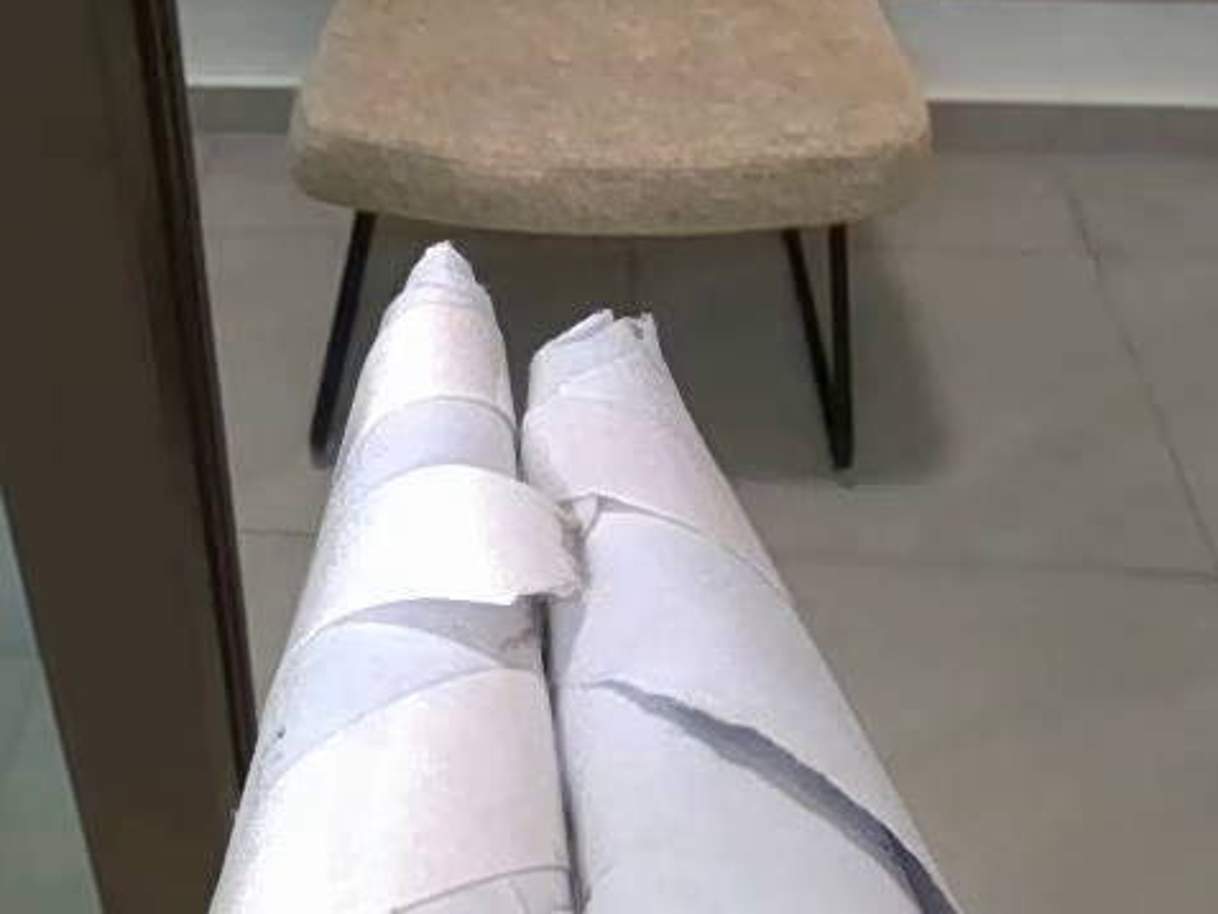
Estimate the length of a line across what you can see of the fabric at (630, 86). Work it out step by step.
Real size ≈ 63.4 cm
Opposite edges: (305, 84), (918, 88)
Size in pixels = sqrt((918 - 305)^2 + (88 - 84)^2) = 613 px
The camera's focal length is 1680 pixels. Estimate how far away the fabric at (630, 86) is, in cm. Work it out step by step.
Depth = focal length * real size / size in pixels = 1680 * 63.4 / 613 = 173.8 cm
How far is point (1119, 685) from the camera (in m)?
1.649
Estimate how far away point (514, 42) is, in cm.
185.0
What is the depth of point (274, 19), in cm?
240.1
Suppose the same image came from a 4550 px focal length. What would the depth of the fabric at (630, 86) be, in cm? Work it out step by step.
Depth = focal length * real size / size in pixels = 4550 * 63.4 / 613 = 470.6 cm
